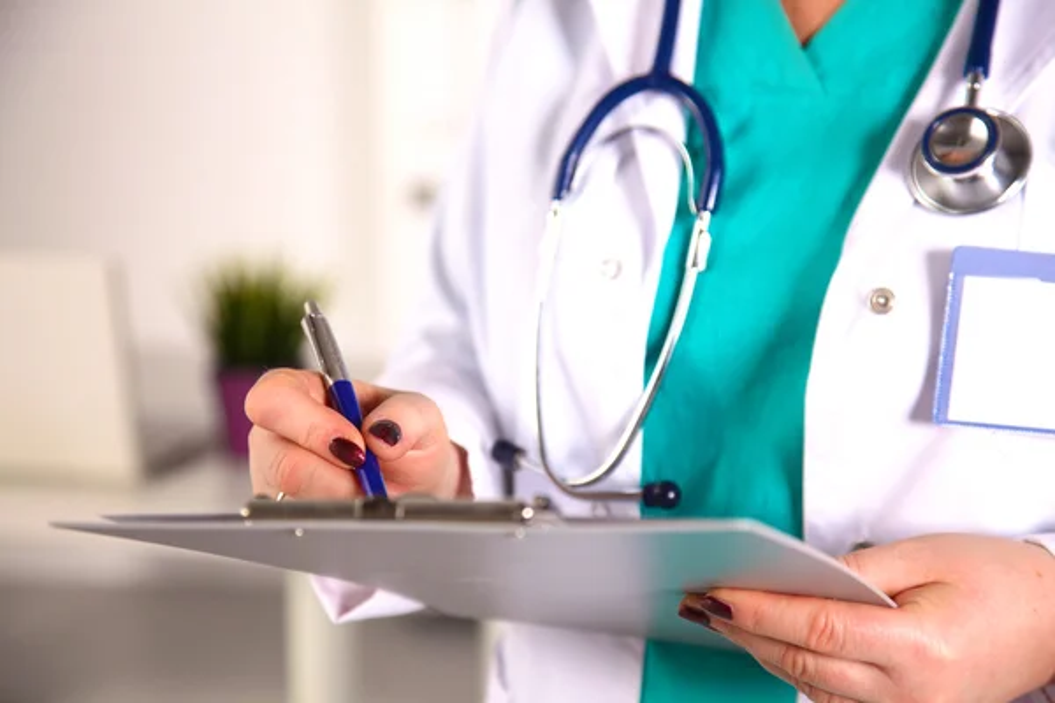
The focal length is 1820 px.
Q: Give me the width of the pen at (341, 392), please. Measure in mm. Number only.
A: 10
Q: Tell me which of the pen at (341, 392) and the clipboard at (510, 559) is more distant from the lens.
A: pen
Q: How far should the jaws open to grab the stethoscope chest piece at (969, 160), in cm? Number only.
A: 4.3
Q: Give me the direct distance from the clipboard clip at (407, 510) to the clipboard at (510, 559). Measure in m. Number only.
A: 0.052
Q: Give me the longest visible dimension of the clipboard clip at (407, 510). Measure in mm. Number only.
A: 104
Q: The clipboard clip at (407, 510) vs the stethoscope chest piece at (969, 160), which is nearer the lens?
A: clipboard clip
